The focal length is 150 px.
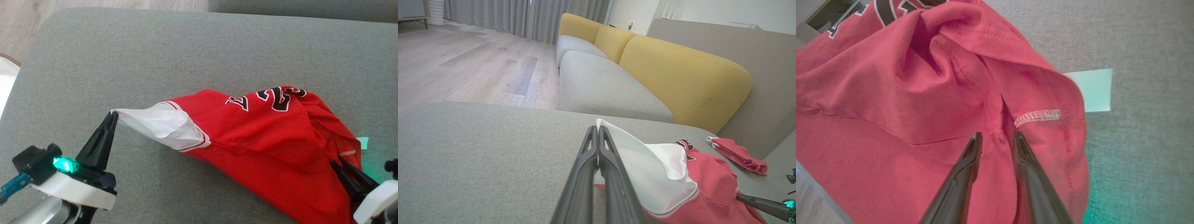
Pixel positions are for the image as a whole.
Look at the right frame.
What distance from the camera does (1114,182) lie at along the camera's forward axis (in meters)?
0.09

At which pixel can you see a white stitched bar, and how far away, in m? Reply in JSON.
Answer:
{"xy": [1036, 117], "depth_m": 0.102}

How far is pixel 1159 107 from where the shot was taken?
0.09m

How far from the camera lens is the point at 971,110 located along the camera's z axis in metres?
0.13

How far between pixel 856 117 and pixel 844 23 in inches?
3.99

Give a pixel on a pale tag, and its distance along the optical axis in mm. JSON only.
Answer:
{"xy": [1091, 90], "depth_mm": 110}

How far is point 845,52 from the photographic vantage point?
13.6cm

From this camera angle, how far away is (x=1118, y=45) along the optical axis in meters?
0.12

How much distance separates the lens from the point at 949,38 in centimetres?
11.4

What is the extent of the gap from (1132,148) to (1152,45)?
3.16 inches

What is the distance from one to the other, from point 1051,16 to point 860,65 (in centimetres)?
18.3

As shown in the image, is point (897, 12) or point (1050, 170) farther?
point (897, 12)

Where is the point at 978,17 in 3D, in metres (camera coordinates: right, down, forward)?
(-0.012, -0.075, 0.107)

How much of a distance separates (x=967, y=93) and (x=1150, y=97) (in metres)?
0.12

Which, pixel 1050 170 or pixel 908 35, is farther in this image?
pixel 908 35

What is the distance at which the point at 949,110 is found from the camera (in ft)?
0.40

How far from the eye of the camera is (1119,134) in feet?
0.31

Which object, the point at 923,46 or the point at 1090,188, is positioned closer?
the point at 1090,188

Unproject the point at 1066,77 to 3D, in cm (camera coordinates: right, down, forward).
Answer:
(4.6, -3.0, 9.9)
